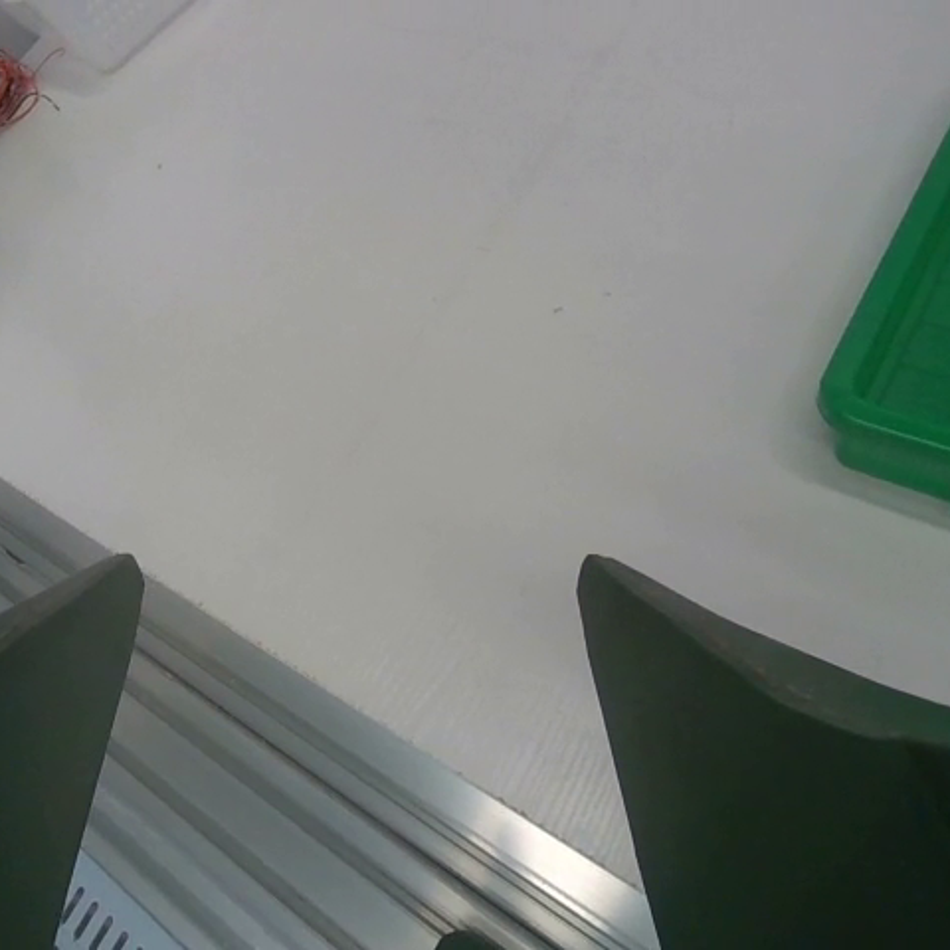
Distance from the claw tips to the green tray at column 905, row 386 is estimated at 13.1 in.
